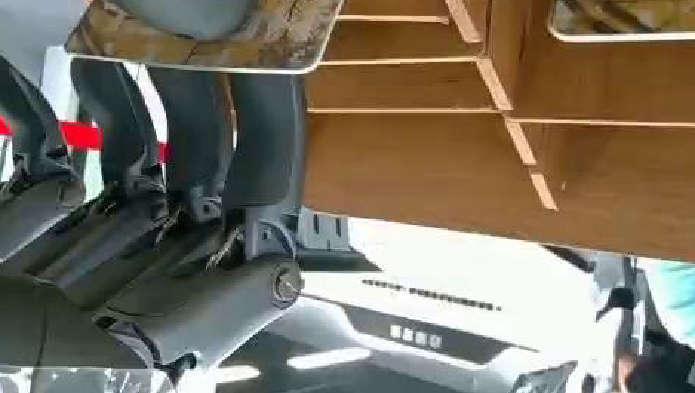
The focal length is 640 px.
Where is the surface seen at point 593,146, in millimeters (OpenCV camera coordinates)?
(72, -16, 205)

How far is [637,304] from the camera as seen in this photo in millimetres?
1796

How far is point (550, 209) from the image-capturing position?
8.12 inches

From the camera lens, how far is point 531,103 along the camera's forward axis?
0.162 meters

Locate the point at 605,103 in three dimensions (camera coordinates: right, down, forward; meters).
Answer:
(0.058, -0.022, 0.155)

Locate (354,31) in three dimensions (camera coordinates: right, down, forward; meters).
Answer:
(0.001, -0.042, 0.161)

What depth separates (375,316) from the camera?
5501 mm

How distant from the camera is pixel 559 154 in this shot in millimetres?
203

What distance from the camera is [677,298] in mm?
811

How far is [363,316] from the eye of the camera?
5527 mm

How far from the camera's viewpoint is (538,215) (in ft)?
0.685

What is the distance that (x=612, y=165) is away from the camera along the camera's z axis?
0.202 meters

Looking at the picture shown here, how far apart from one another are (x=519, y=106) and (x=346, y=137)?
0.092 meters
